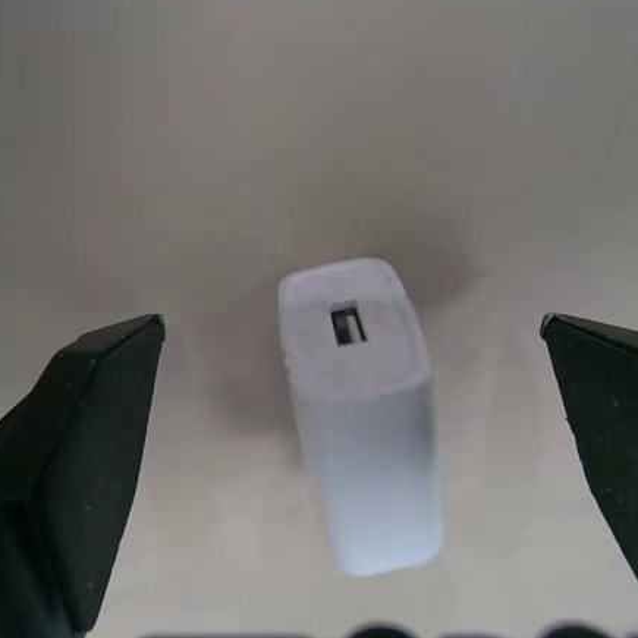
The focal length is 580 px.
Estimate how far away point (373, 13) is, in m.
0.086
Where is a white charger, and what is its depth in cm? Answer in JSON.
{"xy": [358, 414], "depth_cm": 8.5}
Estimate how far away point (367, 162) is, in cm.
9.7
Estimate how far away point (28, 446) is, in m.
0.062
